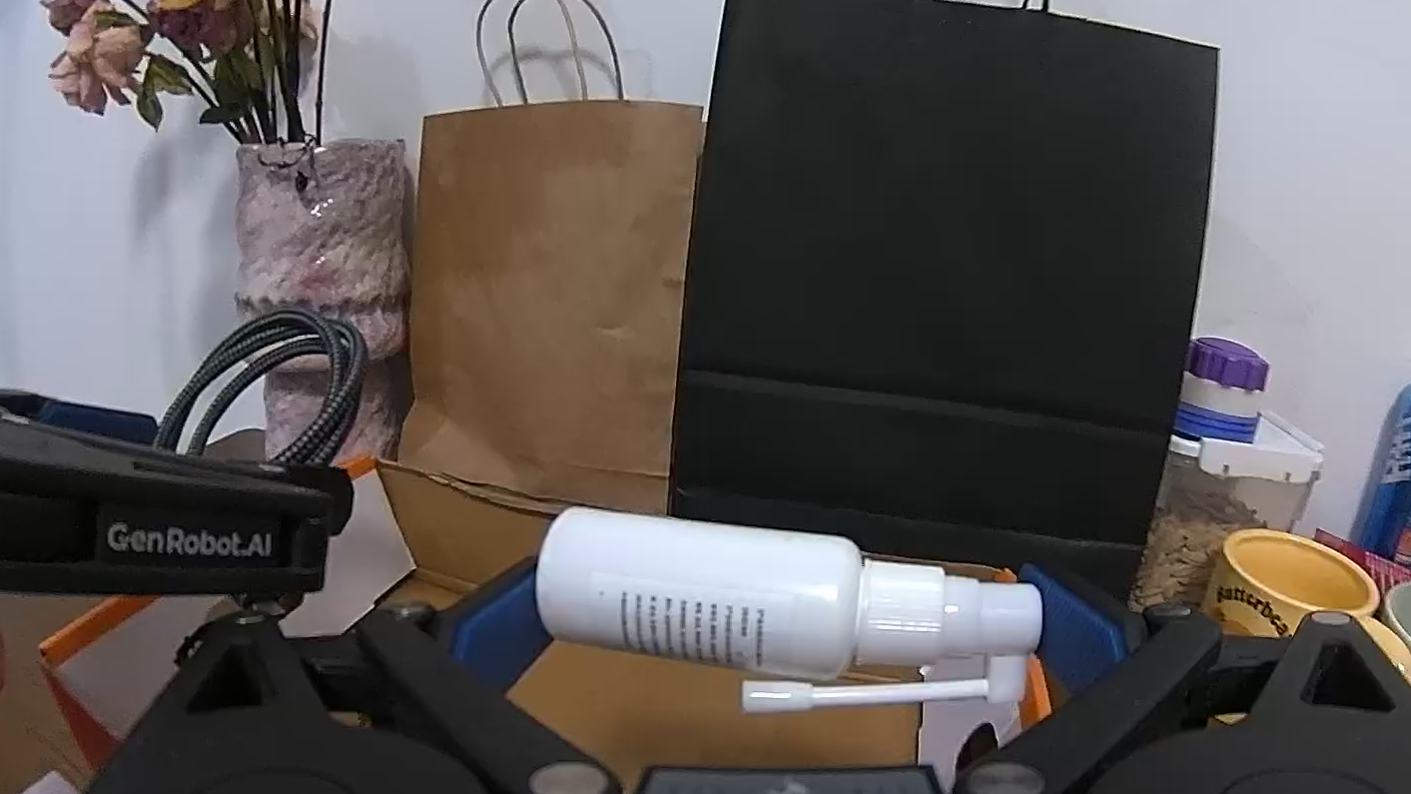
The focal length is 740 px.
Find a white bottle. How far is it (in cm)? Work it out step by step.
Pixel: (786, 603)
Edges: (780, 674), (796, 532)
Apparent span = sqrt((796 - 780)^2 + (674 - 532)^2) = 143 px
Actual span: about 2.5 cm
Distance from the camera = focal length * actual span / apparent span = 740 * 2.5 / 143 = 12.9 cm
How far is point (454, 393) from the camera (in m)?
0.464
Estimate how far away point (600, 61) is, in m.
0.457
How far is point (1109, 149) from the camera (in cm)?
32.4
